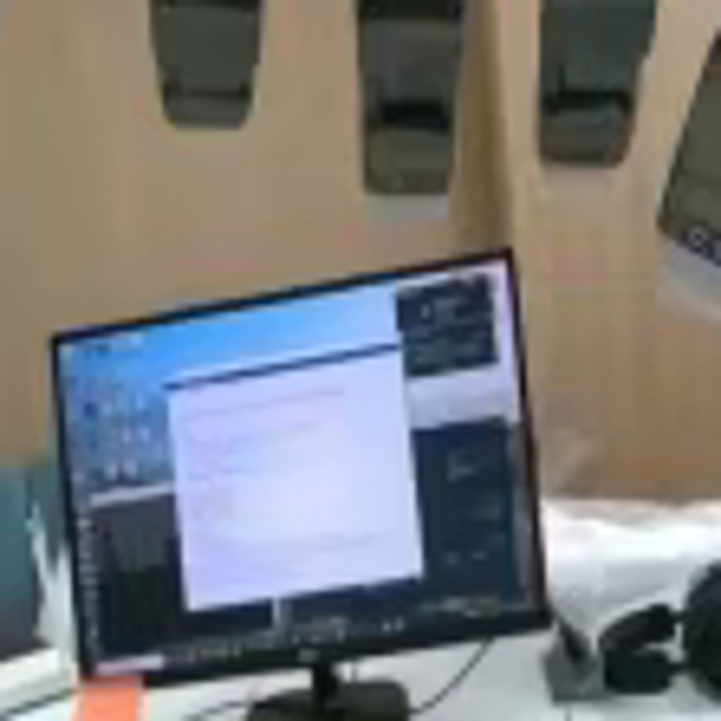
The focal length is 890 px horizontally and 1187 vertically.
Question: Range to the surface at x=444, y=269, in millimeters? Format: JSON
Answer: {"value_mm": 1013}

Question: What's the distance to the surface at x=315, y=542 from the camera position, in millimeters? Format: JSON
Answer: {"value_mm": 1008}

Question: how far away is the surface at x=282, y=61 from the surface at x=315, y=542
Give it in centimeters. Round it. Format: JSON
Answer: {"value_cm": 192}

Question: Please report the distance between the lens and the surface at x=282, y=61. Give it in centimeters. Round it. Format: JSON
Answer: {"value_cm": 272}

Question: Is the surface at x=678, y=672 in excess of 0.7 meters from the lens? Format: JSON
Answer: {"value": true}

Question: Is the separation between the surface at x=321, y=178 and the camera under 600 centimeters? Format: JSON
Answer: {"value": true}

